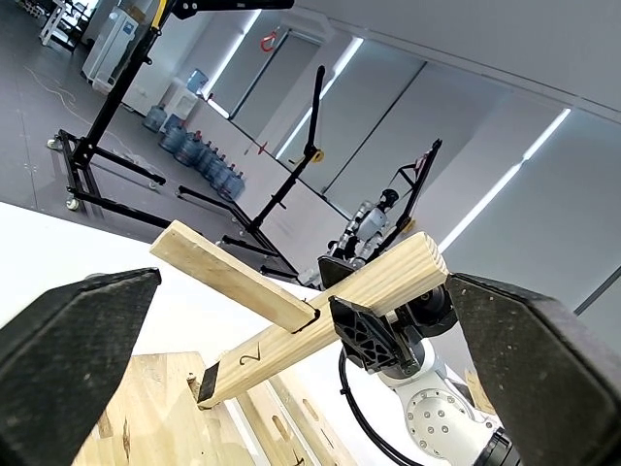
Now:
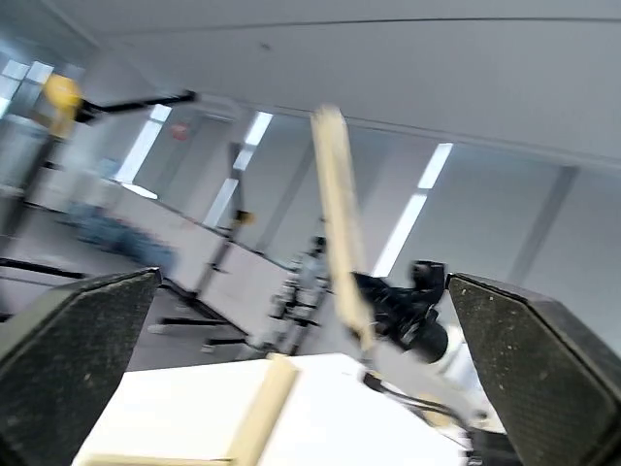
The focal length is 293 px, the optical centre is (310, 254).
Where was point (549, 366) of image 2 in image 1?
on the gripper
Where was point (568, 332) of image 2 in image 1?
on the gripper
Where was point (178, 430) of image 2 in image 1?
[240, 321]
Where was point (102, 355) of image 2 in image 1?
on the gripper
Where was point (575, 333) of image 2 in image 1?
on the gripper
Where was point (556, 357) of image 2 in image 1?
on the gripper
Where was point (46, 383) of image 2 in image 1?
on the gripper
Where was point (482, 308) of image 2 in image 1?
on the gripper
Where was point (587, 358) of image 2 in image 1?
on the gripper
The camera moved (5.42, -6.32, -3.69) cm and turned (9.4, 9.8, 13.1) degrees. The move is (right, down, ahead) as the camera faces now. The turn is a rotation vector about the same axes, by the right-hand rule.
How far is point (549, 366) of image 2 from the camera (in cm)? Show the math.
Same point in image 1: it moves with the camera, so can't triangulate
Depth ~ 5.6 cm
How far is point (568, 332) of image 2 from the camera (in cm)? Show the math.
Same point in image 1: it moves with the camera, so can't triangulate
Depth ~ 5.5 cm
